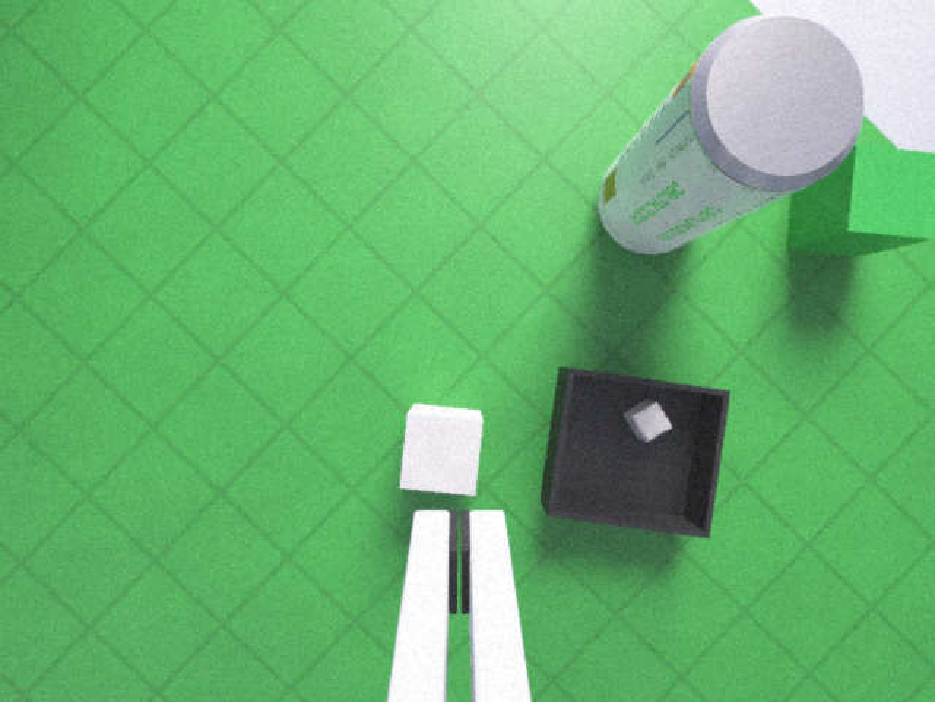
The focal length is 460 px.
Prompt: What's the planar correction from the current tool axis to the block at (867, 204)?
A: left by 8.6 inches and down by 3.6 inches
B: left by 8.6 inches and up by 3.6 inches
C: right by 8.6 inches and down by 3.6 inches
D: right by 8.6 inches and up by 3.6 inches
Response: D: right by 8.6 inches and up by 3.6 inches

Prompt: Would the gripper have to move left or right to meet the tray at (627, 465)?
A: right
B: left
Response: A: right

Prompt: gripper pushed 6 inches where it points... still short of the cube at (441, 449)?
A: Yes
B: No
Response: B: No

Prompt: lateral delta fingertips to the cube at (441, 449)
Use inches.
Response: Left by 0.4 inches

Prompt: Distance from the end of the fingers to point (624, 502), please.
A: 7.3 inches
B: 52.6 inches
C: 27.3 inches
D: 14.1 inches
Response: A: 7.3 inches

